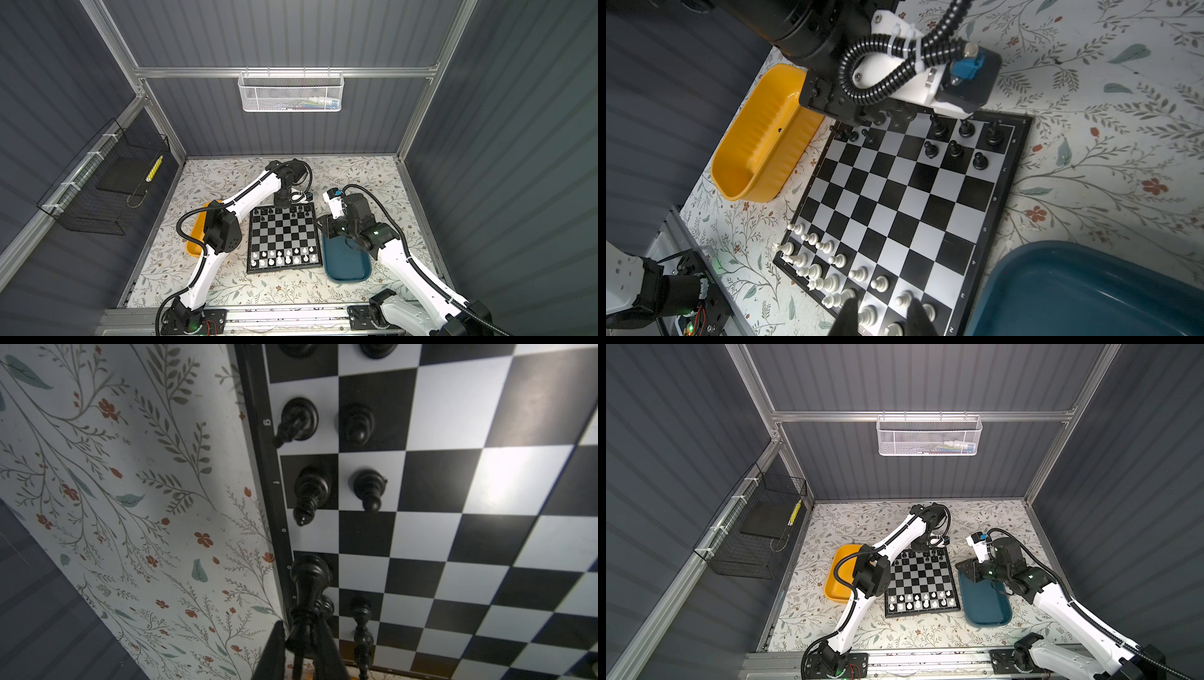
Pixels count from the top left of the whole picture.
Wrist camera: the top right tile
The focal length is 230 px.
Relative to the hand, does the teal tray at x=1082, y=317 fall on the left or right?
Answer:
My answer: right.
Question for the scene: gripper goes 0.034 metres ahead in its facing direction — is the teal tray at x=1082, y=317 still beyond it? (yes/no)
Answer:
yes
